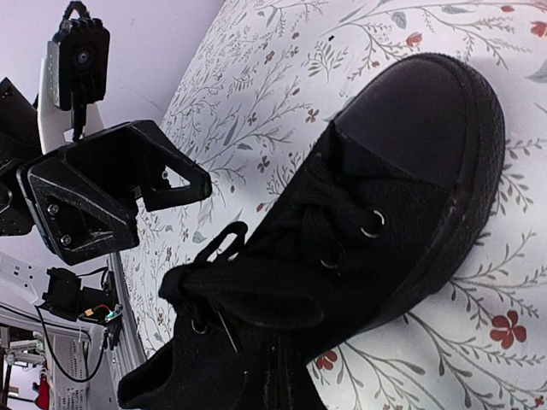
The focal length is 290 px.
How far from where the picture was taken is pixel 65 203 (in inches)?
5.30

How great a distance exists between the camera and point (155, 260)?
0.360 metres

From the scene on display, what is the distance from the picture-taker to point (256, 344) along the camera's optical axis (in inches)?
3.98

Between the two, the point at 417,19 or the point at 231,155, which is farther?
the point at 231,155

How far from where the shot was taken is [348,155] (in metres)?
0.106

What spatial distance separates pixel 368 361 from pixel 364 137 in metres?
0.097

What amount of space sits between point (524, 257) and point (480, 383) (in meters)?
0.049

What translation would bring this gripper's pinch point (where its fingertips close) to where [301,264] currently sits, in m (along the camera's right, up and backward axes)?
(0.008, 0.032, -0.004)

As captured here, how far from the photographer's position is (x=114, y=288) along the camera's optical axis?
0.509m

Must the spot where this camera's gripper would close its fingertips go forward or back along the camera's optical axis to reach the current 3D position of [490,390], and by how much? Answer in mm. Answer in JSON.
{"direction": "back", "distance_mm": 23}

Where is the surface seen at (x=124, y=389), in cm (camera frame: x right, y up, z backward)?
(-9.3, -11.5, -13.7)

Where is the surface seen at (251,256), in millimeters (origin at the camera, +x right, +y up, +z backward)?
(-9, -21, -112)

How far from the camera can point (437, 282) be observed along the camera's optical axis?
8.9cm

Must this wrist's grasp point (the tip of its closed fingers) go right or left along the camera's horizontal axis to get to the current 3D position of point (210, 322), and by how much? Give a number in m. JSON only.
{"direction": "left", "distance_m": 0.027}

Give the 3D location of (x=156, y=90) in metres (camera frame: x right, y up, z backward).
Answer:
(-0.286, 0.273, -0.633)

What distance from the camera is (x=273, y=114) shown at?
0.237m

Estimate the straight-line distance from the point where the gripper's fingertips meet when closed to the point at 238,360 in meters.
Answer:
0.022

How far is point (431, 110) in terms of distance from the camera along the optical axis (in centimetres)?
8.2

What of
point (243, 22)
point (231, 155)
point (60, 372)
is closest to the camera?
point (231, 155)

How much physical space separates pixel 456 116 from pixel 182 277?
0.374 ft

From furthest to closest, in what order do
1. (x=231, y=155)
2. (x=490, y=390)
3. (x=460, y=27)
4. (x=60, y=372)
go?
(x=60, y=372)
(x=231, y=155)
(x=460, y=27)
(x=490, y=390)

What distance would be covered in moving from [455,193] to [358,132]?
0.044 m

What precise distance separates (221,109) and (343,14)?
0.595 ft

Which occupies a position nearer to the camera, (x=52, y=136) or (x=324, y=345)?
(x=324, y=345)

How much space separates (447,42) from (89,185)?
20.5 cm

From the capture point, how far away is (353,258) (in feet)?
0.290
